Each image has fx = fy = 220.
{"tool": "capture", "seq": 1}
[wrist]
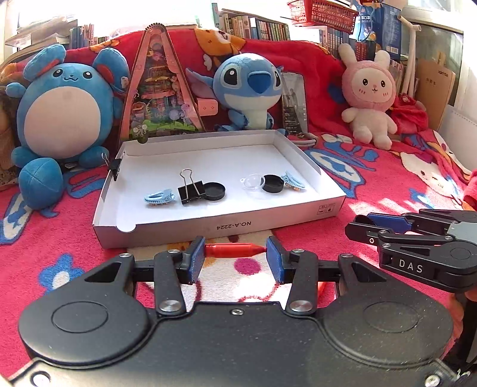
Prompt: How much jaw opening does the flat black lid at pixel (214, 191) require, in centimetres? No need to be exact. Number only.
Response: 3

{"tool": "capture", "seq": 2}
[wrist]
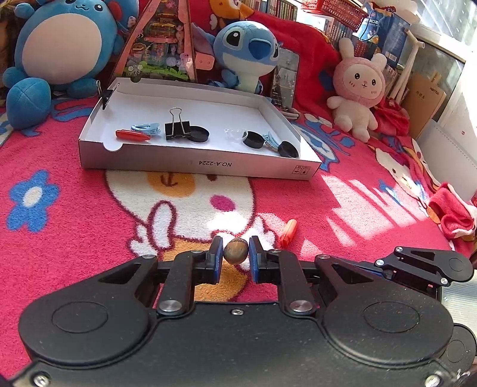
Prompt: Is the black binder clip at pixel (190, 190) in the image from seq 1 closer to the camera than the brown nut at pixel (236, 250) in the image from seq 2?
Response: no

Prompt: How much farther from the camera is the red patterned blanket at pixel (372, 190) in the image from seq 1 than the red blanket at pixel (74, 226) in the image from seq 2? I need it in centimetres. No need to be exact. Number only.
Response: 20

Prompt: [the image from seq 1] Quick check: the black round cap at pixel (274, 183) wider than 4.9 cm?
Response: no

